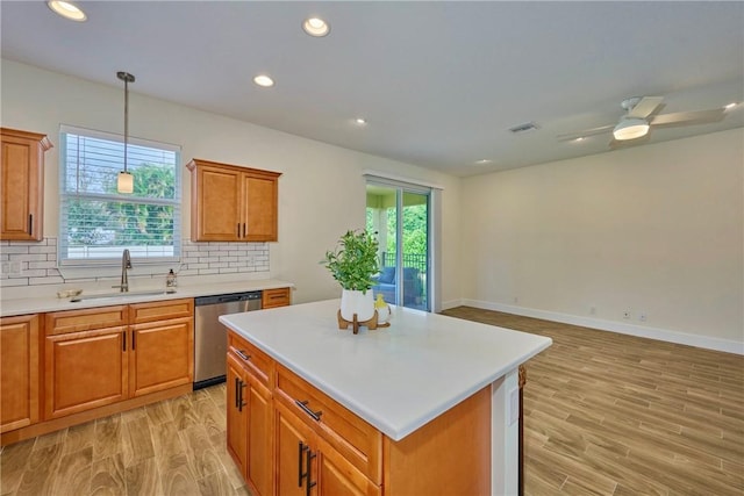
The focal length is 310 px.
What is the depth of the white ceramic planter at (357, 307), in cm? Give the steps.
Edges: (339, 307), (374, 307)
True span ≈ 17.8 cm
Span in pixels = 374 - 339 = 35 px
Depth = focal length × true span / span in pixels = 310 × 17.8 / 35 = 157.7 cm
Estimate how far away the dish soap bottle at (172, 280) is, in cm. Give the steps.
Edges: (171, 268), (171, 293)
True span ≈ 24.8 cm
Span in pixels = 293 - 268 = 25 px
Depth = focal length × true span / span in pixels = 310 × 24.8 / 25 = 307.5 cm
